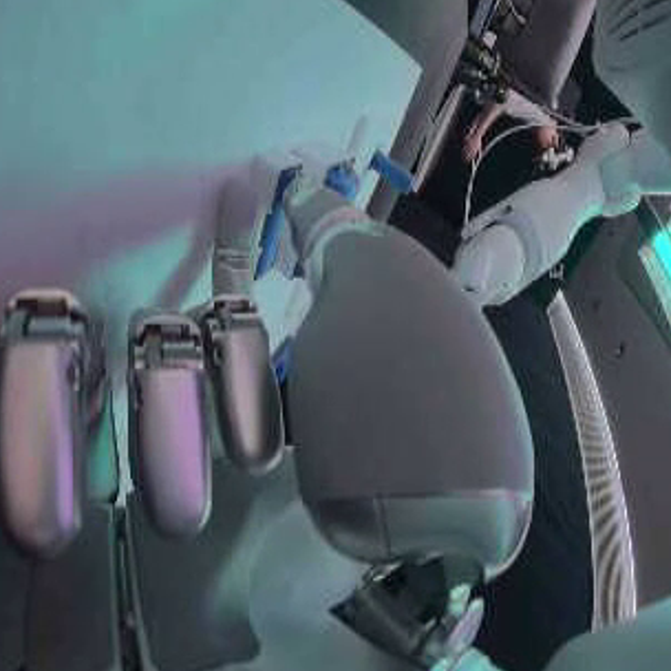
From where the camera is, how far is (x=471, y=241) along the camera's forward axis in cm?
42.4

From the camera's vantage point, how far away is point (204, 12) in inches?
2.19

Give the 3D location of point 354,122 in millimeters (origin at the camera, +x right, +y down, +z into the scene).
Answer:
(17, -119, 189)

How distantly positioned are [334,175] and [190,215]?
0.266ft

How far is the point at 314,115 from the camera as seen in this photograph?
0.14m

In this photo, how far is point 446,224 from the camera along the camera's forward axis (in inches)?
92.23

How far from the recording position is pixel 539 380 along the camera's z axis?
1.84 meters

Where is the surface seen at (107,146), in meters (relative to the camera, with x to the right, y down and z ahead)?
(-0.057, -0.037, 0.054)

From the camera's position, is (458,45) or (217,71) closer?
(217,71)

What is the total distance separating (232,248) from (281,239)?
0.04m

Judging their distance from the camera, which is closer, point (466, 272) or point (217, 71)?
point (217, 71)

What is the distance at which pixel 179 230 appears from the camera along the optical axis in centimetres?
9.7

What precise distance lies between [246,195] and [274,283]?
10.5cm

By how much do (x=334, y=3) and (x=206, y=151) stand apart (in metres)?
0.08

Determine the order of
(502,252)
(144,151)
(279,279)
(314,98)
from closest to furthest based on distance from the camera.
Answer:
1. (144,151)
2. (314,98)
3. (279,279)
4. (502,252)

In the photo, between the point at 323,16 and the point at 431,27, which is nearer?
the point at 323,16

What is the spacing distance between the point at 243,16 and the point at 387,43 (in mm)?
150

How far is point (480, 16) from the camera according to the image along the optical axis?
0.89 meters

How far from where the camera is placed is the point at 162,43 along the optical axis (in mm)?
51

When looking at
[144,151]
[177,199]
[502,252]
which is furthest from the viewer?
[502,252]

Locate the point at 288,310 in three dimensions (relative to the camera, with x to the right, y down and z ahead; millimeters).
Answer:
(-47, -20, 296)

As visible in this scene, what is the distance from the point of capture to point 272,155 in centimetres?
12.3
